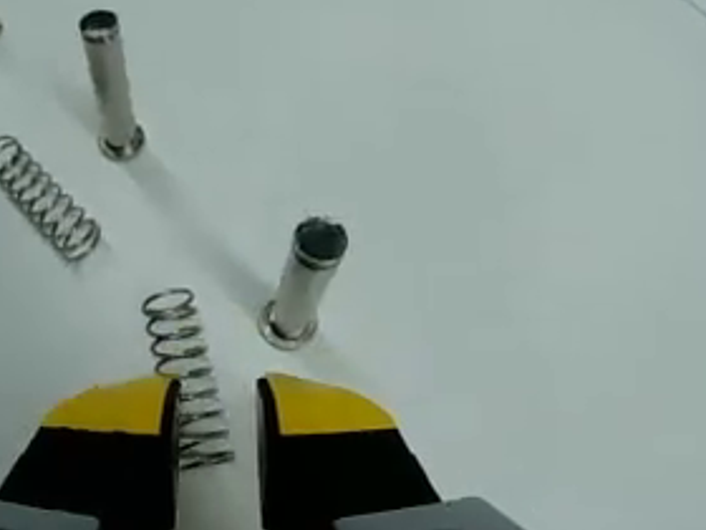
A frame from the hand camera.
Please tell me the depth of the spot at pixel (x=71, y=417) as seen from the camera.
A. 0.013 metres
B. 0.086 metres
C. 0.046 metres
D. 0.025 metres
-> B
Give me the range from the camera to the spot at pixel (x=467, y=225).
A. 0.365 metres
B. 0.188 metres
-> B
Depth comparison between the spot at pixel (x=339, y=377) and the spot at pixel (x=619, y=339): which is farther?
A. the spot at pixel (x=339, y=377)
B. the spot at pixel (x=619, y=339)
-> B
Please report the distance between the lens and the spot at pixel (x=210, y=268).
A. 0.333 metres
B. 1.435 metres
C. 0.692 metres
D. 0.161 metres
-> D
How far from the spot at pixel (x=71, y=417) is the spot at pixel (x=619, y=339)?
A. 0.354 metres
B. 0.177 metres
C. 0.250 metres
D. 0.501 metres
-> B
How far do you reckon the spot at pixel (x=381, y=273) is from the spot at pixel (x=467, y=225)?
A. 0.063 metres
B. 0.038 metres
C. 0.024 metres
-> B
